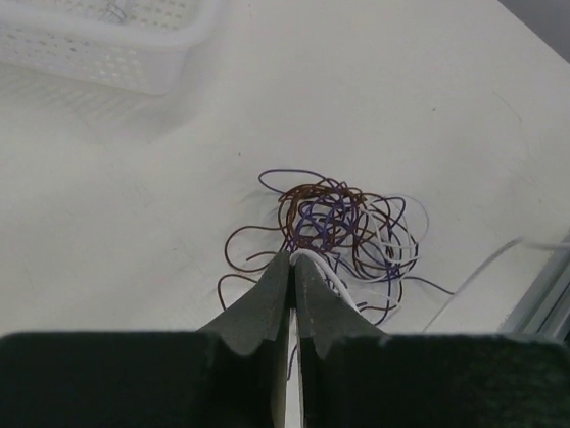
<question>Taking depth into account, what's the distance between the surface at 70,167 and the surface at 82,161? A rough figure will do.</question>
<answer>1 centimeter.</answer>
<question>The surface at 208,90 to the surface at 0,292, how far? A rough figure will do.</question>
<answer>23 centimeters.</answer>
<question>So how far is the surface at 196,232 from the surface at 373,56? A rough figure will do.</question>
<answer>27 centimeters.</answer>
<question>Estimate the distance between the camera and the surface at 82,161. A rough figure will do.</question>
<answer>32 centimeters.</answer>
<question>Given the surface at 196,232 and the surface at 533,93, return the one farther from the camera.</question>
<answer>The surface at 533,93.</answer>
<question>Seen from the camera, which is farther off, the surface at 70,167 or the surface at 0,292?</question>
<answer>The surface at 70,167.</answer>
<question>What's the camera depth reading for the surface at 208,90? A rough figure will do.</question>
<answer>37 centimeters.</answer>
<question>For this image, determine the depth of the surface at 373,56. A rough figure will do.</question>
<answer>42 centimeters.</answer>
